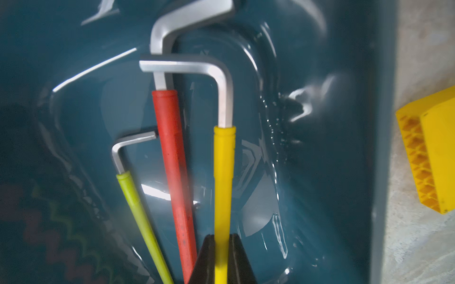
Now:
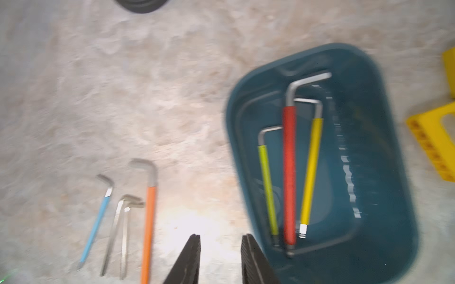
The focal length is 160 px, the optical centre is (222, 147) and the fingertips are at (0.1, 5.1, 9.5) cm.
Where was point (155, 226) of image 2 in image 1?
out of view
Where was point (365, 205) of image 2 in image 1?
[303, 247]
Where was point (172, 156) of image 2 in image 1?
out of view
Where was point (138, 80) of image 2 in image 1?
out of view
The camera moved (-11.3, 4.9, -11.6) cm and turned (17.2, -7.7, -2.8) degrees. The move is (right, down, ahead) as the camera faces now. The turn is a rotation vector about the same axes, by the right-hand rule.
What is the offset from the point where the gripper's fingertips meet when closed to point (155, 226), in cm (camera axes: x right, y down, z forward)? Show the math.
In image 1: out of view, so can't triangulate
Depth by eye ≈ 24.5 cm
Right of the camera ≈ -10.2 cm
Down from the camera ≈ 11.3 cm
Offset = (right, down, depth) - fingertips = (-10.2, 11.3, 24.5) - (0.1, 5.1, 9.5) = (-10.3, 6.2, 15.0) cm
Would closing now pinch that exact spot? no
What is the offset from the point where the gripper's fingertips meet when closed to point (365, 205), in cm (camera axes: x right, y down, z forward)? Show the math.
In image 1: (303, 247)
Lens distortion: small
Without the rotation = (303, 247) rotated by (-17.2, 7.7, 2.8) degrees = (357, 357)
Shift in y = 357 - 205 = 152 px
Pixels from centre = 357 - 147 = 210 px
Depth = (focal length × move down - pixels from centre × move ahead) / shift = (160 × 4.9 - 210 × (-11.6)) / 152 = (784 - (-2436)) / 152 = 3220 / 152 = 21.2 cm
Right of the camera ≈ 19.2 cm
Down from the camera ≈ 7.2 cm
Offset = (right, down, depth) - fingertips = (19.2, 7.2, 21.2) - (0.1, 5.1, 9.5) = (19.1, 2.1, 11.7) cm
Would closing now pinch that exact spot? no
